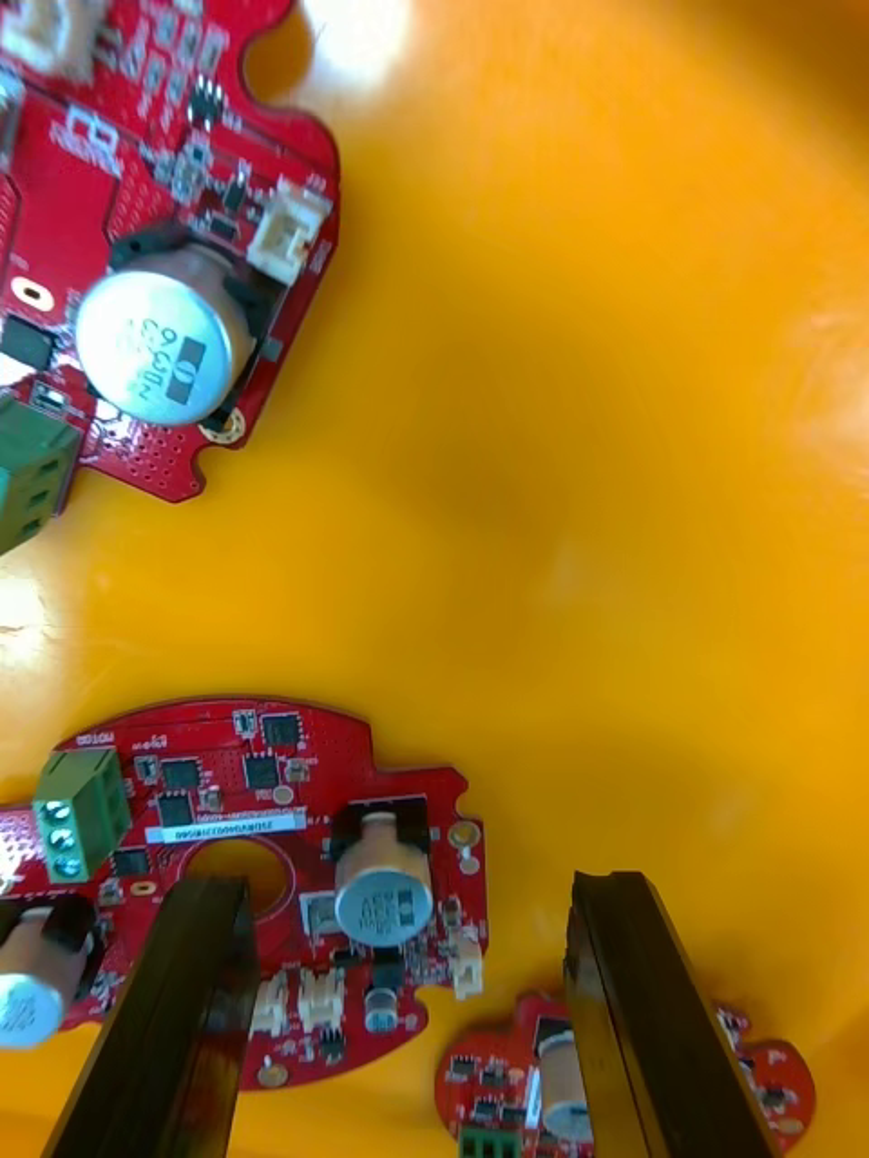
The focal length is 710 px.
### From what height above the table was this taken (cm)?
9.8 centimeters

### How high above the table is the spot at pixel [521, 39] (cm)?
0.0 centimeters

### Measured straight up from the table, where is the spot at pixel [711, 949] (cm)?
0.0 centimeters

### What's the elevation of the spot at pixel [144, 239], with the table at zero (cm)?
1.7 centimeters

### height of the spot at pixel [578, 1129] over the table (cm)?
2.3 centimeters

